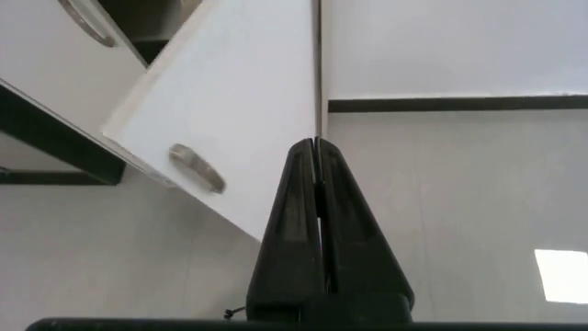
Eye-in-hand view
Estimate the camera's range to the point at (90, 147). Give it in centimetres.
About 96 centimetres from the camera.

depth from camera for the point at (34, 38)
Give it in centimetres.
The point at (34, 38) sits about 39 centimetres away.

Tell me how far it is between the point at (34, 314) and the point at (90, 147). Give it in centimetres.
The distance is about 56 centimetres.

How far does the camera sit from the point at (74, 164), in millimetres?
The depth is 901 millimetres.

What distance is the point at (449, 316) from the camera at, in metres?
Looks like 0.78 metres.

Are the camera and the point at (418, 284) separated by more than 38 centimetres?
Yep

